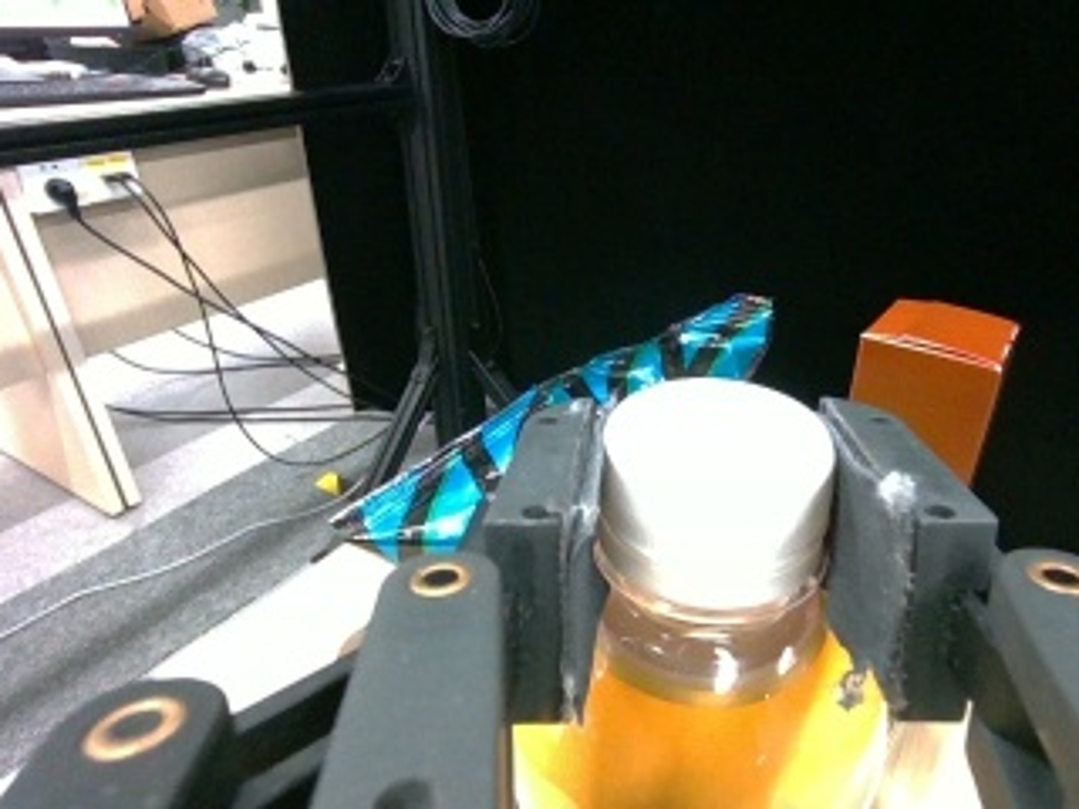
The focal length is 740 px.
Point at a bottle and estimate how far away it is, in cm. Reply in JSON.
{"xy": [736, 719], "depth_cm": 8.7}
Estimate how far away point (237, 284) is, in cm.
149.0
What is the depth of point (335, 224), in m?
1.255
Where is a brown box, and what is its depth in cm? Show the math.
Pixel: (935, 345)
Opposite edges: (857, 361), (996, 402)
Size in the image = sqrt((996 - 857)^2 + (402 - 361)^2) = 145 px
Actual size: about 4.9 cm
Distance from the camera = focal length * actual size / size in the image = 740 * 4.9 / 145 = 25.0 cm
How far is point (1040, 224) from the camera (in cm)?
94.3
